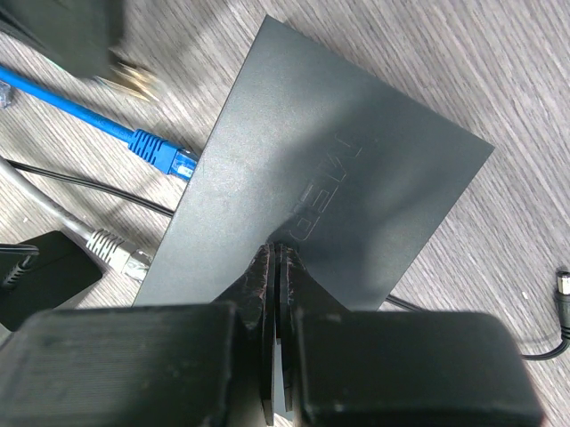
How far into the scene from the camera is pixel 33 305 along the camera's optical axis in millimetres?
153

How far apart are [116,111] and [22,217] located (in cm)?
8.5

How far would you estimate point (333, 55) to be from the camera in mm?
126

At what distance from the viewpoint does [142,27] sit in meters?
0.156

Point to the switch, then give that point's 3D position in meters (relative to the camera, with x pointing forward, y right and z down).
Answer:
(338, 178), at (0.139, 0.021, -0.014)

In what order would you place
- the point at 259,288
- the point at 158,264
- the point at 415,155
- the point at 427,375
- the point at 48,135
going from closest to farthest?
the point at 427,375
the point at 259,288
the point at 415,155
the point at 158,264
the point at 48,135

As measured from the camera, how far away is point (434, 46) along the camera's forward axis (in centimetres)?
14.5

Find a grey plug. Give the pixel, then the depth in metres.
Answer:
(111, 246), 0.170 metres

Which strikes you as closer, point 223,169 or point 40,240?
point 223,169

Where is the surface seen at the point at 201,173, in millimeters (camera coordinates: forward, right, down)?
(142, -34, -16)

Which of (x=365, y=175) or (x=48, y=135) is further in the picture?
(x=48, y=135)

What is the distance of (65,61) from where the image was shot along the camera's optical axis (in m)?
0.115

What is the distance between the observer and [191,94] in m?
0.162

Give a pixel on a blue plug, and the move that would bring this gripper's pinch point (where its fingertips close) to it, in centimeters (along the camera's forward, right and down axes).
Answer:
(165, 153), offset (0.4, -5.0, -4.4)

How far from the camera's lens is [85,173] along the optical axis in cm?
17.9

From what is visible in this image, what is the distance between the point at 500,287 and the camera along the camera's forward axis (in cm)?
17.2

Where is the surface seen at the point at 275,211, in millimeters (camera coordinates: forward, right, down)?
(145, -4, -1)

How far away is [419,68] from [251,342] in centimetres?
14.3

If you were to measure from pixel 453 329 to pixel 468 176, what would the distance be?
118mm

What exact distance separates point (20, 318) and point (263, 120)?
13.1 cm
